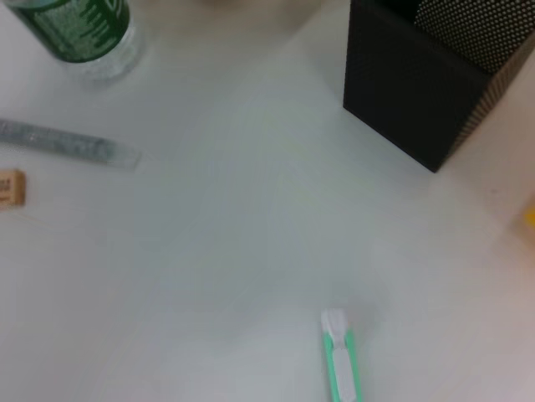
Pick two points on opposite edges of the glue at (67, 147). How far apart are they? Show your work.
True size ≈ 1.6 cm
Edge pixels: (66, 156), (71, 132)
Apparent size = √((71 - 66)² + (156 - 132)²) = 25 px
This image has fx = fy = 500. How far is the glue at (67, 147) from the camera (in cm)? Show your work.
Distance from the camera = focal length · true size / apparent size = 500 · 1.6 / 25 = 32.0 cm
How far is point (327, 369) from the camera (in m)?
0.274
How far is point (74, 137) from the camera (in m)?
0.320
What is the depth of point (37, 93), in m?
0.345
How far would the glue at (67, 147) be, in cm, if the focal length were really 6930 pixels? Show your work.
Distance from the camera = focal length · true size / apparent size = 6930 · 1.6 / 25 = 443.5 cm
